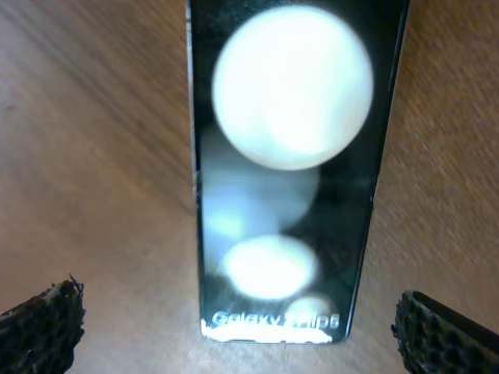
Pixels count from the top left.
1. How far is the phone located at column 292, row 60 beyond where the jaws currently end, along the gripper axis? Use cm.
5.4 cm
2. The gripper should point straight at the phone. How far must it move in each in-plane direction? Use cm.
right 1.7 cm and up 6.0 cm
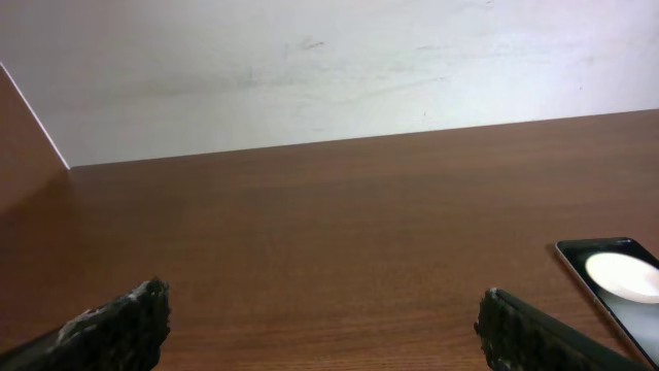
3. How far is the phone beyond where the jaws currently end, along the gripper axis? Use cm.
16.2 cm
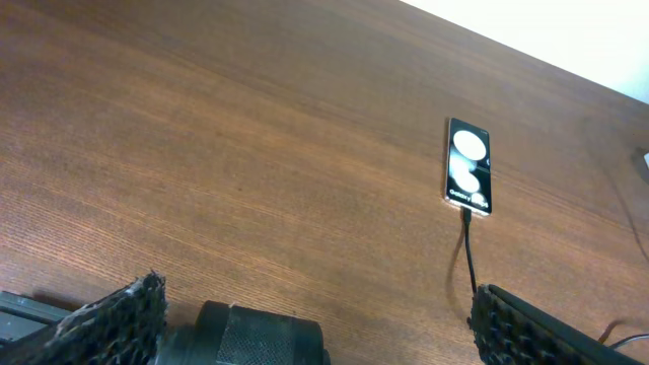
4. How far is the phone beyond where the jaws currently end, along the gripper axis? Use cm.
34.2 cm
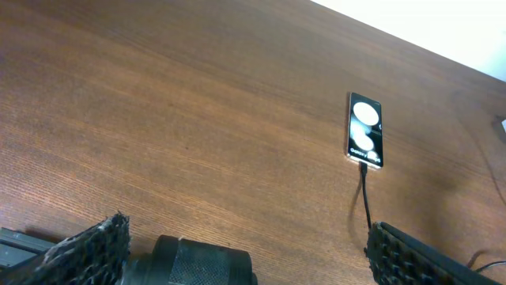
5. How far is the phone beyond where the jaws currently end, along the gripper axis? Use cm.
34.3 cm
